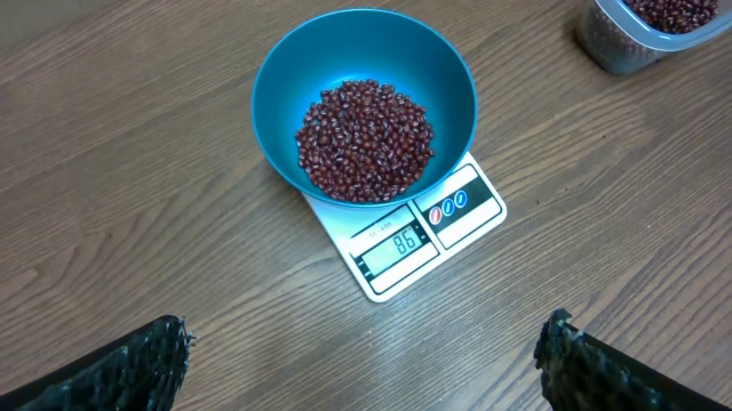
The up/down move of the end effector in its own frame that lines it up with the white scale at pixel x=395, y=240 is 10.0 centimetres down.
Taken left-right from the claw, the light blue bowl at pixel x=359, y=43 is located 0.7 centimetres to the left.
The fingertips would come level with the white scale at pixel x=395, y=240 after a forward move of 21.3 centimetres.
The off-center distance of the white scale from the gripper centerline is 2.5 centimetres to the right.
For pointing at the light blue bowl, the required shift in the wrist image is up.
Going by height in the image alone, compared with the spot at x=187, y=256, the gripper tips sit lower.
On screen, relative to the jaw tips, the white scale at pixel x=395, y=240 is higher.
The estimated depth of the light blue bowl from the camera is 32.4 centimetres.
